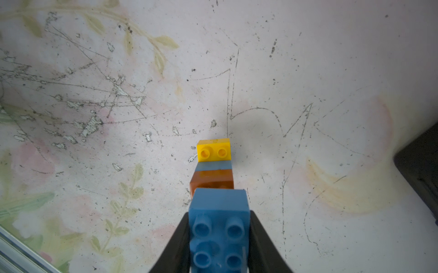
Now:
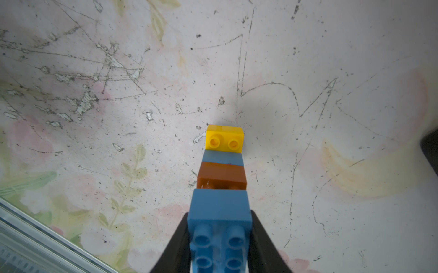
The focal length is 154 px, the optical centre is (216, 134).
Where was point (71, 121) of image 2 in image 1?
[76, 142]
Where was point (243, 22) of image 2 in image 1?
[230, 59]
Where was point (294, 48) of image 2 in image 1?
[274, 79]
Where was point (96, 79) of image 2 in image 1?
[103, 105]
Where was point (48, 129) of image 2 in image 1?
[53, 150]
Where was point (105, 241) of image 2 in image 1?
[94, 269]
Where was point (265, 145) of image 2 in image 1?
[255, 163]
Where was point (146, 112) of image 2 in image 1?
[145, 134]
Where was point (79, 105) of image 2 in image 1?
[84, 128]
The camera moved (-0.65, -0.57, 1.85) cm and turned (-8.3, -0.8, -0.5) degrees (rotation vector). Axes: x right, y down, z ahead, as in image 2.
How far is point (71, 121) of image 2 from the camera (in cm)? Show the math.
Same point in image 1: (76, 142)
Lens distortion: small
With the camera's turn undone = (76, 142) rotated by (8.3, 0.8, 0.5) degrees = (79, 118)
Disparity in x = 79 - 71 = 8 px, too small to triangulate
Estimated depth ≈ 19.4 cm
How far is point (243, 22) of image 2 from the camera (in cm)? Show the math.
Same point in image 1: (230, 59)
Lens distortion: small, but non-square pixels can throw off triangulation
Estimated depth ≈ 15.2 cm
